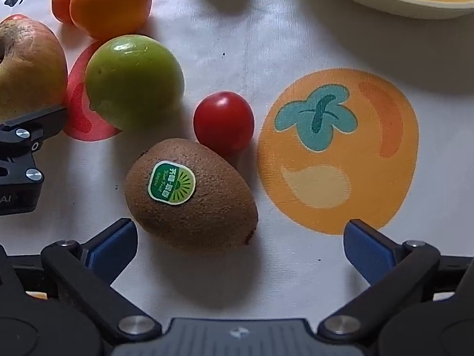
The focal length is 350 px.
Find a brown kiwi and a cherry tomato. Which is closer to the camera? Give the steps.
Brown kiwi: pixel (191, 194), depth: about 14.6 cm
Cherry tomato: pixel (224, 122), depth: about 17.3 cm
Comparison: 14.6 < 17.3
Closer: brown kiwi
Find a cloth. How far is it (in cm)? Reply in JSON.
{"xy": [445, 180], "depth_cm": 16.6}
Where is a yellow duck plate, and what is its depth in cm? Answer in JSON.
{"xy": [398, 9], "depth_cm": 18.9}
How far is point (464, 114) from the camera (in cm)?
17.9
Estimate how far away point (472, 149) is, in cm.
17.0
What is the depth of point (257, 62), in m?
0.21
